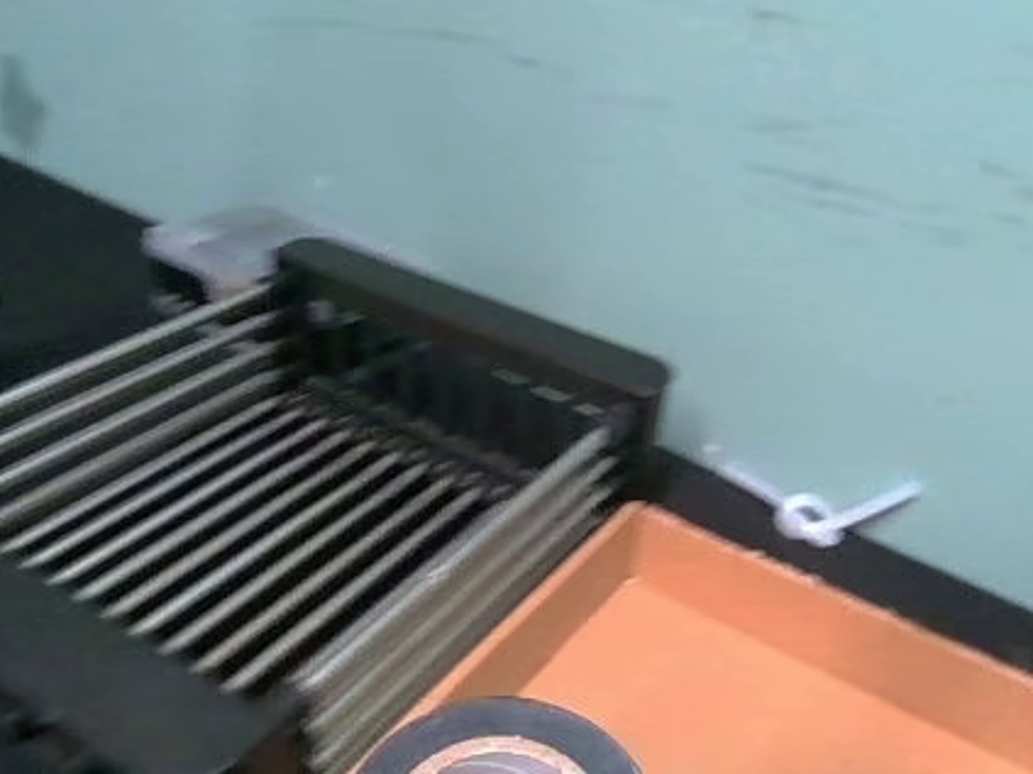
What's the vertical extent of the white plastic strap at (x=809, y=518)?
0.03m
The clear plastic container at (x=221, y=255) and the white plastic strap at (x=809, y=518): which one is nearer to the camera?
the white plastic strap
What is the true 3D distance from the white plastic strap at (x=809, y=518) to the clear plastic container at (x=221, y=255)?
0.36m
